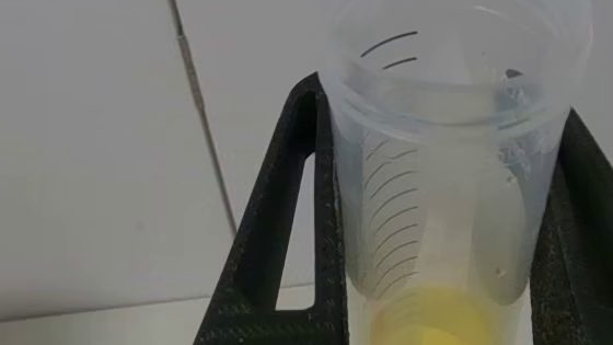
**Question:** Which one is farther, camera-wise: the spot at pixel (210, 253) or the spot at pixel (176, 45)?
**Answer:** the spot at pixel (210, 253)

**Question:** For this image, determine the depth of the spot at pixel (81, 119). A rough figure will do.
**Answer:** 0.41 m

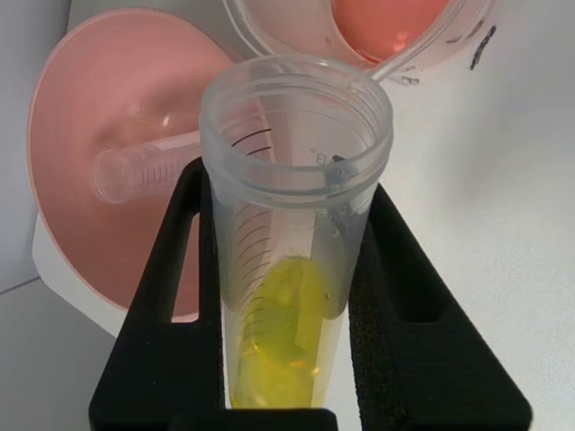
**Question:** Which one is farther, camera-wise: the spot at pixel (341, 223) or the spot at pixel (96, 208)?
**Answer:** the spot at pixel (96, 208)

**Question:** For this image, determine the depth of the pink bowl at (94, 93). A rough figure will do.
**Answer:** 0.26 m

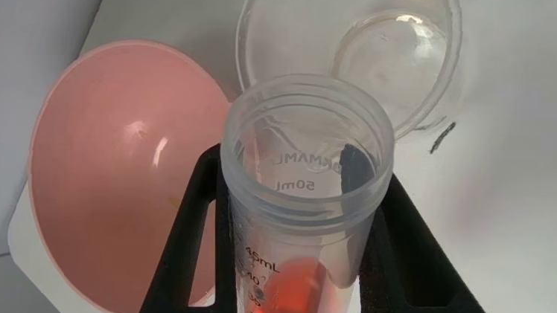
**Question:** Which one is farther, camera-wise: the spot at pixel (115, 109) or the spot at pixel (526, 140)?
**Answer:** the spot at pixel (115, 109)

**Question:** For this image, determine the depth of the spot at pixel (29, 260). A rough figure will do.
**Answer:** 0.39 m

